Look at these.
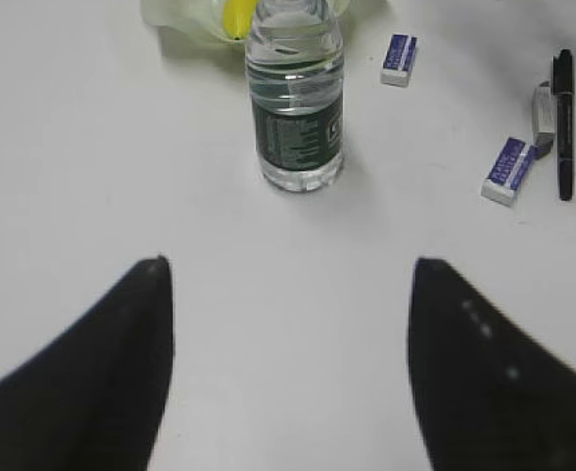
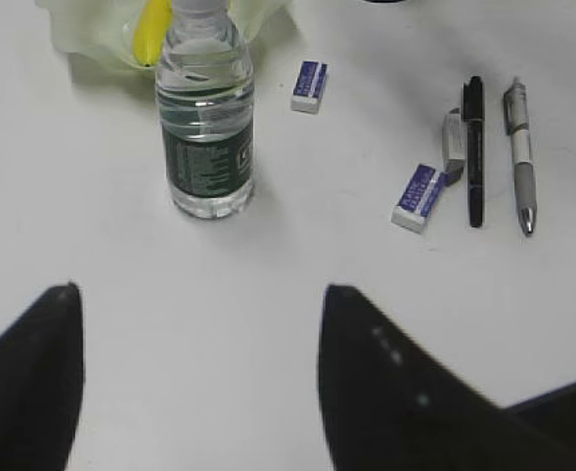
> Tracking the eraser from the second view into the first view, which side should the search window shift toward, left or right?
right
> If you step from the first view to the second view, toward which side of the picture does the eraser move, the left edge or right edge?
left edge
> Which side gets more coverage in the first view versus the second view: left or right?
left
